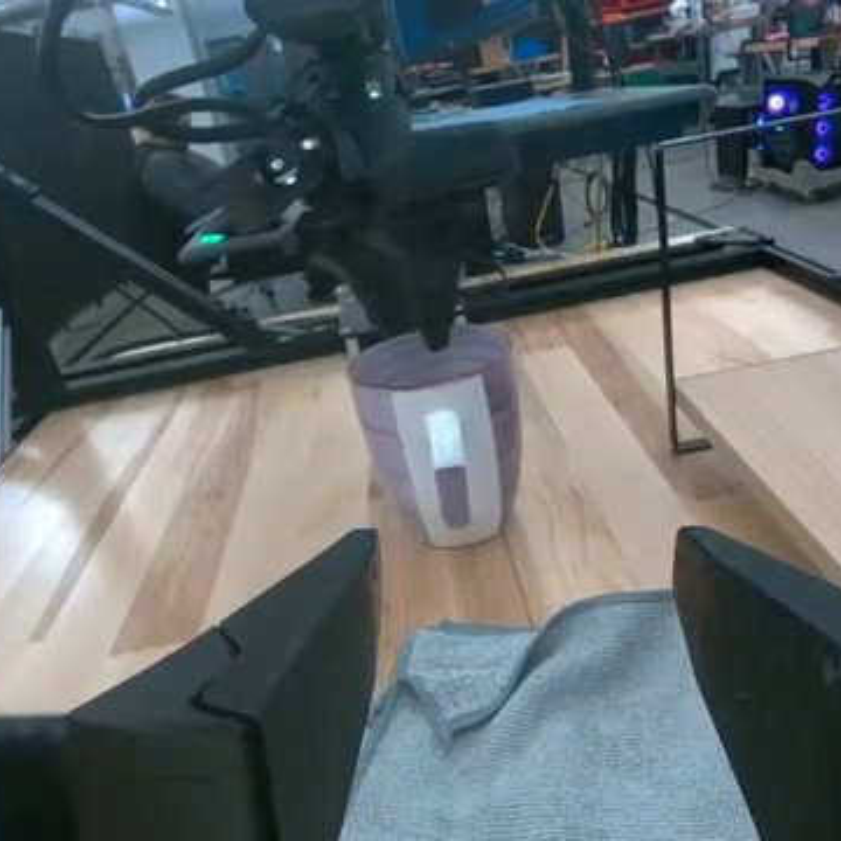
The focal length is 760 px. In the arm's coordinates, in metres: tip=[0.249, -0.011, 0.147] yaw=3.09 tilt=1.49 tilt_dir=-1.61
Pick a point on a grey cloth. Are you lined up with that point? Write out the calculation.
Grey cloth: pixel (543, 737)
Going straight down, the gripper lands: below the picture
Offset right in the picture ≈ 0.001 m
Offset up in the picture ≈ 0.106 m
Picture right, in the arm's axes = (cos(yaw), sin(yaw)) = (cos(3.09), sin(3.09)) = (-0.999, 0.052)
Picture up, in the arm's axes = (-sin(yaw), cos(yaw)) = (-0.052, -0.999)
Move = offset right × picture right + offset up × picture up = 0.001 × (-0.999, 0.052) + 0.106 × (-0.052, -0.999) = (-0.007, -0.106) m
Target = tip + move = (0.249, -0.011) + (-0.007, -0.106) = (0.242, -0.117) m
Distance to move = √((-0.007)² + (-0.106)²) = 0.106 m
Lined up (within 0.02 m)? 0.106 ≥ 0.02, so no
